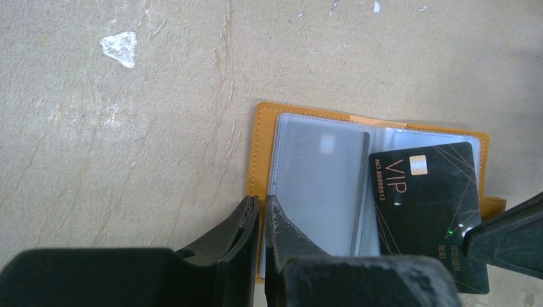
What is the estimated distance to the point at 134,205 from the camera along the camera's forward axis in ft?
0.457

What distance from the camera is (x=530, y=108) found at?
0.718ft

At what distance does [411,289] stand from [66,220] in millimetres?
154

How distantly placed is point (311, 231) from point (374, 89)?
0.321 feet

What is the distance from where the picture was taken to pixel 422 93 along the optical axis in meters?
0.187

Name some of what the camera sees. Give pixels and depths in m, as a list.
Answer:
- card holder (261, 147): 0.154 m
- credit card (425, 199): 0.156 m

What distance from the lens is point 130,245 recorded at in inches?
5.51

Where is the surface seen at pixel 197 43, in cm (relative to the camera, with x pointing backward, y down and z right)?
(-14.3, -5.9, -4.1)

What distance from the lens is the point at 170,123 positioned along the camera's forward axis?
5.59 inches

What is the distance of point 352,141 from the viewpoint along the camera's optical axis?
0.167 meters

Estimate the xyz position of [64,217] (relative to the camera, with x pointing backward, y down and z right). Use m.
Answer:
(-0.131, 0.030, -0.101)

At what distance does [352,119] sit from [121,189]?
0.135 meters

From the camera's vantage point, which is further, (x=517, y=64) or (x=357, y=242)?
(x=517, y=64)

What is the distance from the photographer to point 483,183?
20.5 cm

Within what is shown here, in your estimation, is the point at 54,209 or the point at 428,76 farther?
the point at 428,76

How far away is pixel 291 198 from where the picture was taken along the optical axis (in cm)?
15.9

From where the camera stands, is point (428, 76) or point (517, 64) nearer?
point (428, 76)

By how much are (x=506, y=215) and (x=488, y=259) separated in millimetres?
25
